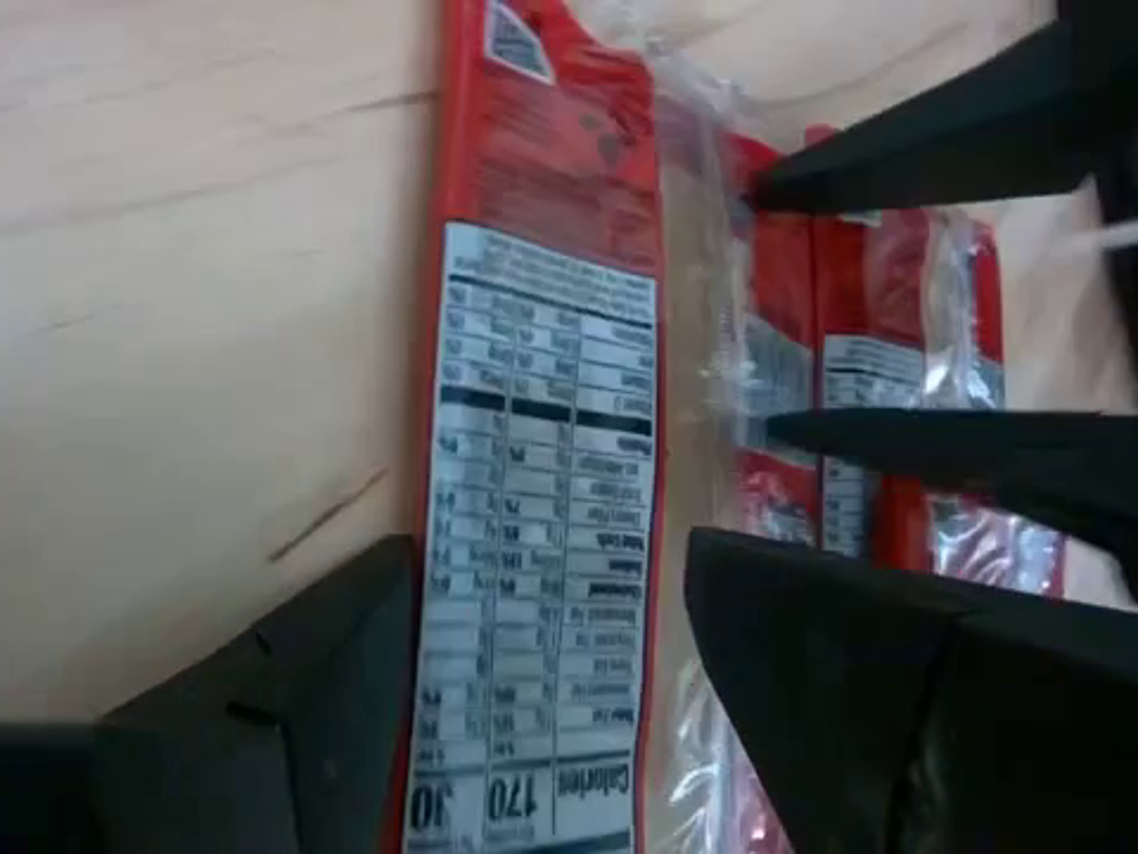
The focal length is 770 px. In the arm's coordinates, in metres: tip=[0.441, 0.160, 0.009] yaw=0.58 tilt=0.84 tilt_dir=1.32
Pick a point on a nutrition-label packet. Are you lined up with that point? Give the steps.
Nutrition-label packet: at (525, 715)
Going straight down, the gripper lands at: (527, 569)
Gap right in the picture ~ 0.001 m
Gap up in the picture ~ -0.021 m
Picture right, in the arm's axes = (cos(yaw), sin(yaw)) = (cos(0.58), sin(0.58)) = (0.836, 0.548)
Picture up, in the arm's axes = (-sin(yaw), cos(yaw)) = (-0.548, 0.836)
Move = gap right * picture right + gap up * picture up = 0.001 * (0.836, 0.548) + (-0.021) * (-0.548, 0.836) = (0.012, -0.017) m
Target = tip + move = (0.441, 0.160) + (0.012, -0.017) = (0.453, 0.143) m
Distance to move = sqrt(0.012**2 + (-0.017)**2) = 0.021 m
Lined up (within 0.02 m)? 0.021 >= 0.02, so no
